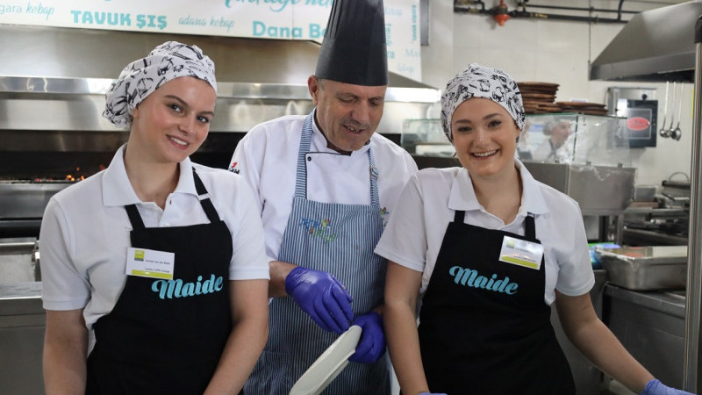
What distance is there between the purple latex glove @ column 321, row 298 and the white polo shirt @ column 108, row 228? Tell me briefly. ~0.53 metres
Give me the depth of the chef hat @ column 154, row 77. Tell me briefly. 2.00 metres, roughly.
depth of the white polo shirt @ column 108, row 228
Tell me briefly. About 2.00 metres.
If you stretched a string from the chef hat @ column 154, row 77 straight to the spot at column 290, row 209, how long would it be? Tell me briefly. Best guess: 0.60 metres.
